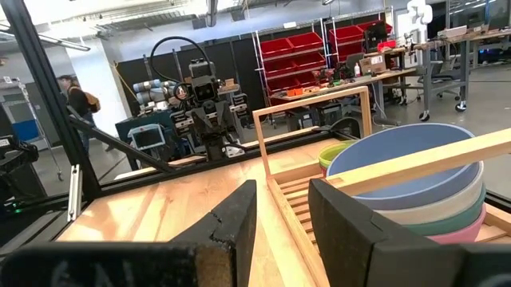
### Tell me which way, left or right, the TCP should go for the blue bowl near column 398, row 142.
right

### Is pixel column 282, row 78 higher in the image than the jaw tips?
yes

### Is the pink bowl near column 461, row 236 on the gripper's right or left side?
right

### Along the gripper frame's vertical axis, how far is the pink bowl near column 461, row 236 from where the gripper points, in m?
down: 0.099 metres

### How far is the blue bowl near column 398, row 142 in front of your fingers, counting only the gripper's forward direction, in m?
0.212 metres

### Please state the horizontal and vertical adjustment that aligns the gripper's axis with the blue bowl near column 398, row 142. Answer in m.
right: 0.170 metres, down: 0.055 metres

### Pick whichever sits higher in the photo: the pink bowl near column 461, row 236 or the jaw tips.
the jaw tips

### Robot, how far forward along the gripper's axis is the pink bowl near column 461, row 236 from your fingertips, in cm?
8.8 centimetres

